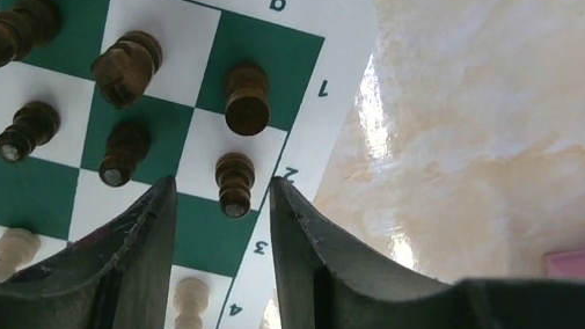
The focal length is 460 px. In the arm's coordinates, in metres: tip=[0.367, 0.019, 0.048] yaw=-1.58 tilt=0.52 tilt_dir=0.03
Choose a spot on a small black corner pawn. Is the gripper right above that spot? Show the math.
Small black corner pawn: at (235, 183)
Where the gripper would land: (225, 159)
Gap right in the picture ≈ 0.004 m
Gap up in the picture ≈ -0.004 m
Picture right, in the arm's axes = (cos(yaw), sin(yaw)) = (cos(-1.58), sin(-1.58)) = (-0.009, -1.000)
Picture up, in the arm's axes = (-sin(yaw), cos(yaw)) = (1.000, -0.009)
Move = gap right × picture right + gap up × picture up = 0.004 × (-0.009, -1.000) + (-0.004) × (1.000, -0.009) = (-0.004, -0.004) m
Target = tip + move = (0.367, 0.019) + (-0.004, -0.004) = (0.363, 0.015) m
Distance to move = √((-0.004)² + (-0.004)²) = 0.006 m
Lined up (within 0.02 m)? 0.006 < 0.02, so yes
